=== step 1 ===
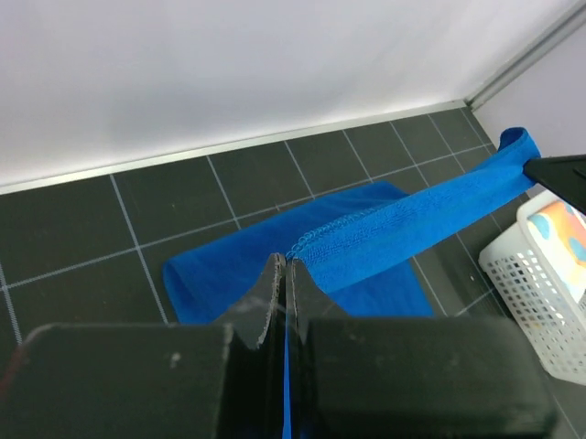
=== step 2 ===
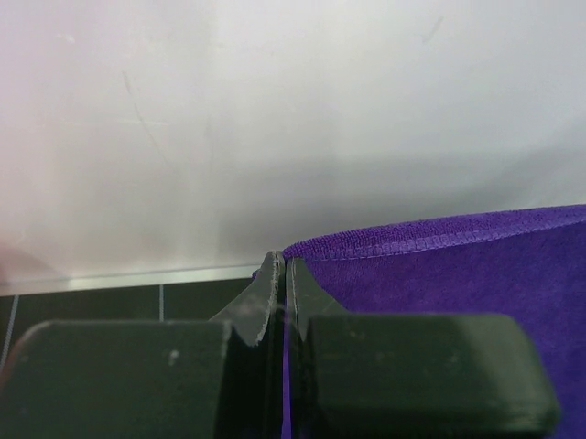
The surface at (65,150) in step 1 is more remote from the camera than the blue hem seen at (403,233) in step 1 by 12.0 cm.
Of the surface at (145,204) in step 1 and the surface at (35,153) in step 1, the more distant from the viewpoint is the surface at (145,204) in step 1.
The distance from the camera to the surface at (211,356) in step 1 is 3.2 cm.
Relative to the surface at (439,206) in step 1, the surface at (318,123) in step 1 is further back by 28.8 cm.
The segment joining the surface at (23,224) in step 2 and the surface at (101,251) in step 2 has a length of 5.4 cm.
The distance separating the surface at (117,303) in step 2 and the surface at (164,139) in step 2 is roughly 16.4 cm.
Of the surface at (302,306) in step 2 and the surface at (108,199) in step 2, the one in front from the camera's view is the surface at (302,306) in step 2.
